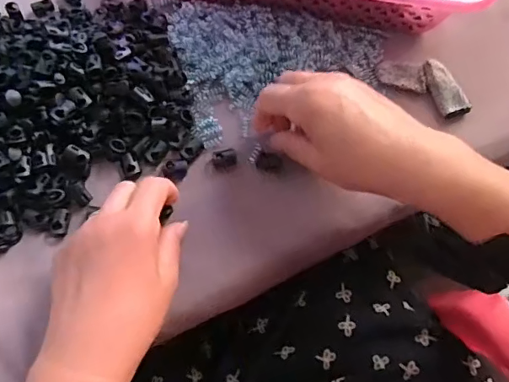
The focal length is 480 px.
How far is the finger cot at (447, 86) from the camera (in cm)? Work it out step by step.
Edges: (426, 60), (460, 117)
Physical size ≈ 5.8 cm
Apparent size = √((460 - 426)² + (117 - 60)²) = 66 px
Distance from the camera = focal length · physical size / apparent size = 480 · 5.8 / 66 = 42.2 cm
